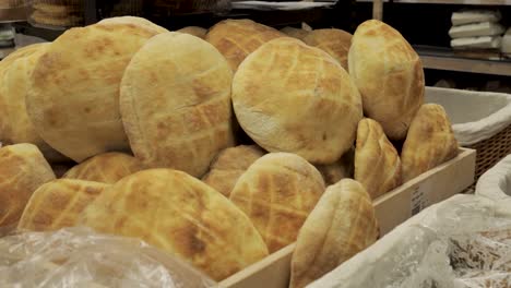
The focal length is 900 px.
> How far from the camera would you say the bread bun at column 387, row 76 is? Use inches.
52.0 in
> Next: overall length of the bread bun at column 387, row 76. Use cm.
18.3 cm
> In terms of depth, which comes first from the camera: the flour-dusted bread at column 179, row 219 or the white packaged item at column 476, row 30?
the flour-dusted bread
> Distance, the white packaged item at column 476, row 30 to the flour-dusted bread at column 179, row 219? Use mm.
1793 mm
